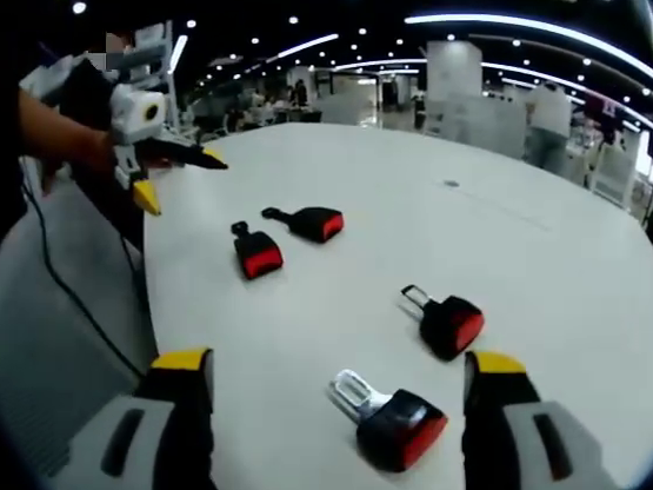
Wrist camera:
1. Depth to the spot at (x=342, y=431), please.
~14.2 cm
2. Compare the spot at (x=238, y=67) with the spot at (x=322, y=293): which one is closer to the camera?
the spot at (x=322, y=293)
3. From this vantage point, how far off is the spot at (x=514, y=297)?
~22.9 cm
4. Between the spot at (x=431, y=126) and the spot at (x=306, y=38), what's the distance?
~428.6 cm
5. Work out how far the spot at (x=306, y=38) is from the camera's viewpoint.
~435.2 cm
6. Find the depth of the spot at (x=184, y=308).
~24.7 cm
